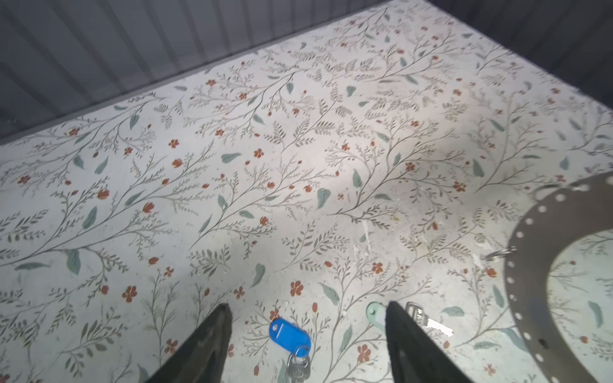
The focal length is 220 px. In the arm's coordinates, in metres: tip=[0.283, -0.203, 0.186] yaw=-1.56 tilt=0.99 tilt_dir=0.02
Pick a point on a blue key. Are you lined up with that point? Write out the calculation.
Blue key: pixel (288, 335)
Spot straight below the gripper: (305, 321)
Error right in the picture ≈ -0.019 m
Error up in the picture ≈ -0.012 m
Picture right, in the arm's axes = (cos(yaw), sin(yaw)) = (cos(-1.56), sin(-1.56)) = (0.011, -1.000)
Picture up, in the arm's axes = (-sin(yaw), cos(yaw)) = (1.000, 0.011)
Move = error right × picture right + error up × picture up = -0.019 × (0.011, -1.000) + (-0.012) × (1.000, 0.011) = (-0.012, 0.019) m
New position = tip + move = (0.283, -0.203) + (-0.012, 0.019) = (0.271, -0.184) m
Distance to move = √((-0.012)² + 0.019²) = 0.022 m
Lined up (within 0.02 m)? 0.022 ≥ 0.02, so no
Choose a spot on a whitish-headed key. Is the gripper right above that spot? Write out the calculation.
Whitish-headed key: pixel (431, 322)
Spot straight below the gripper: (305, 321)
Error right in the picture ≈ 0.144 m
Error up in the picture ≈ -0.002 m
Picture right, in the arm's axes = (cos(yaw), sin(yaw)) = (cos(-1.56), sin(-1.56)) = (0.011, -1.000)
Picture up, in the arm's axes = (-sin(yaw), cos(yaw)) = (1.000, 0.011)
Move = error right × picture right + error up × picture up = 0.144 × (0.011, -1.000) + (-0.002) × (1.000, 0.011) = (0.000, -0.144) m
New position = tip + move = (0.283, -0.203) + (0.000, -0.144) = (0.283, -0.347) m
Distance to move = √(0.000² + (-0.144)²) = 0.144 m
Lined up (within 0.02 m)? 0.144 ≥ 0.02, so no
